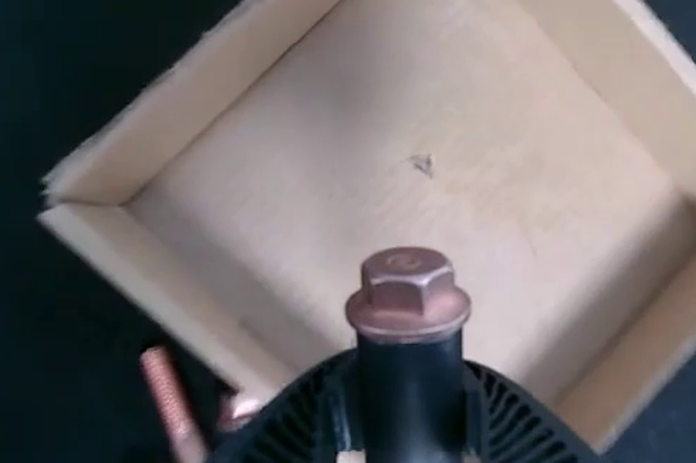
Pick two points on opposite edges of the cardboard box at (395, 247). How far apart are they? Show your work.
Actual span ≈ 16.0 cm
Edges: (242, 387), (652, 16)
Span in the image = √((652 − 242)² + (387 − 16)²) = 553 px
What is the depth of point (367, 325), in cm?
11.0
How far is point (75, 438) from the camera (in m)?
0.206
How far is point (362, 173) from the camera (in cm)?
21.1
